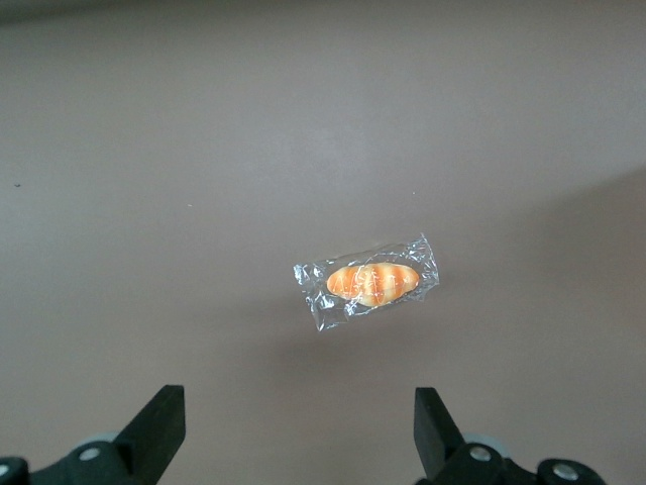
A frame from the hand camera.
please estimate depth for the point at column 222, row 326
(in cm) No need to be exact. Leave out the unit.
61
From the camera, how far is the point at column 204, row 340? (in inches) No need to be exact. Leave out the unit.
24
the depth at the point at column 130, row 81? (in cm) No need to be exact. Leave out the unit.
58
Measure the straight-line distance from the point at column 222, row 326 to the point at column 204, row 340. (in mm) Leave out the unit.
36
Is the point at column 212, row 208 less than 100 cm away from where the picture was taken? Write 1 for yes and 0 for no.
1
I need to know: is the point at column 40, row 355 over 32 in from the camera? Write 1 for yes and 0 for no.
0
